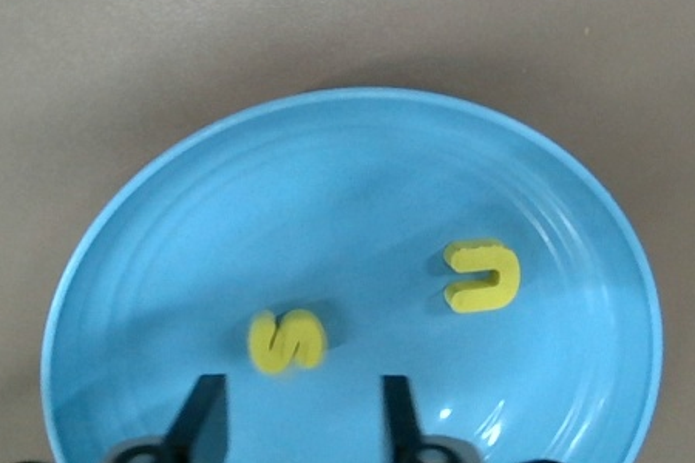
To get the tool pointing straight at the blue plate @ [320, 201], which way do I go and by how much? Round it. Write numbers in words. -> Right by zero centimetres / up by five centimetres
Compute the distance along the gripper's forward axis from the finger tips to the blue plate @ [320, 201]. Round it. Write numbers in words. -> Three centimetres
